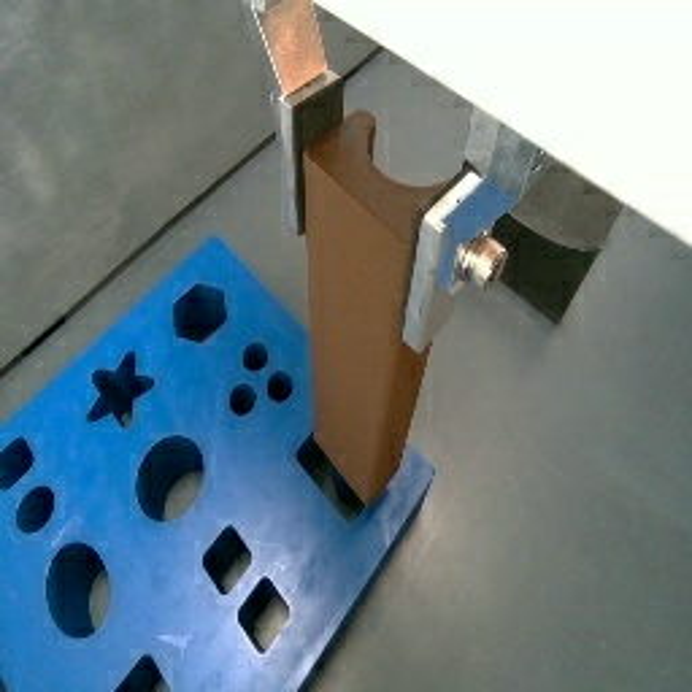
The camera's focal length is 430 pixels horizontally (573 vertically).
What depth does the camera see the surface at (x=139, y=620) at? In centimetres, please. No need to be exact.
approx. 24 centimeters
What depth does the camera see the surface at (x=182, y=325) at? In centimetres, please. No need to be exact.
approx. 34 centimeters
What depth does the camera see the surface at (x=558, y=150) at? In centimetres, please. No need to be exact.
approx. 7 centimeters
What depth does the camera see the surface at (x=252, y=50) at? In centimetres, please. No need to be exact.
approx. 45 centimeters
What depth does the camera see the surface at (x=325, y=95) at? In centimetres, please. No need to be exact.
approx. 14 centimeters
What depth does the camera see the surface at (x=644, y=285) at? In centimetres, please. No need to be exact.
approx. 39 centimeters
